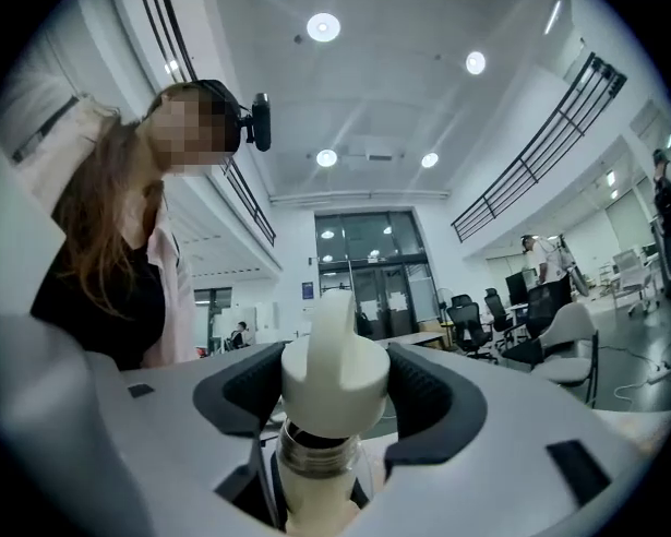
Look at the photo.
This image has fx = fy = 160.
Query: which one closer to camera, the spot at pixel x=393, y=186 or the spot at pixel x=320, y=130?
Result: spot at pixel x=320, y=130
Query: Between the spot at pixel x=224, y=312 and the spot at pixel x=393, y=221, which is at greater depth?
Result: spot at pixel x=393, y=221
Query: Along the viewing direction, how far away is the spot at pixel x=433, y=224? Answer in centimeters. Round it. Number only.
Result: 506
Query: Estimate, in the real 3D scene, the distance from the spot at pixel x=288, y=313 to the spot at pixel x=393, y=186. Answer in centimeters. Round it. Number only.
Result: 518
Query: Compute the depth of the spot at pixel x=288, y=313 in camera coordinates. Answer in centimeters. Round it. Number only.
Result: 405
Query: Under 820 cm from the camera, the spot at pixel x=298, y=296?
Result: Yes.
